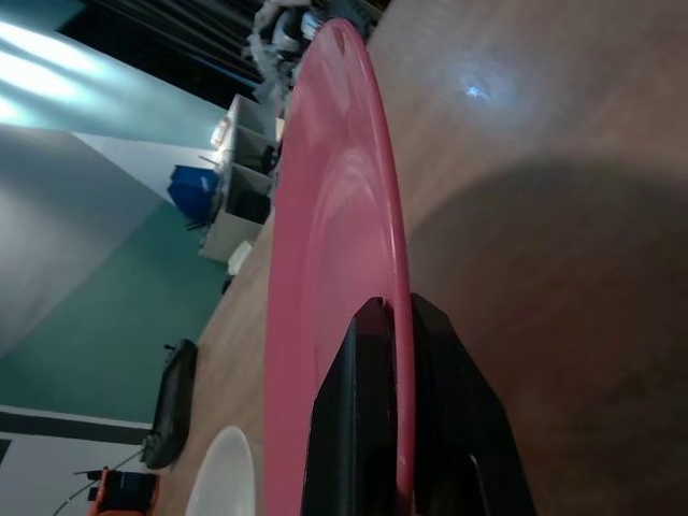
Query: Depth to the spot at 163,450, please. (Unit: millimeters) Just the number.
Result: 608
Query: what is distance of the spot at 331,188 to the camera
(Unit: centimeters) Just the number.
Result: 18.9
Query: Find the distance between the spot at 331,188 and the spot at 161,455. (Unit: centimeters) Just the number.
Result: 57.7
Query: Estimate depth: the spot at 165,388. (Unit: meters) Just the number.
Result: 0.706
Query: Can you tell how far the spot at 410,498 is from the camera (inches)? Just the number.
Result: 2.5
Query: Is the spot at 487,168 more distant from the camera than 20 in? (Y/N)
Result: N.
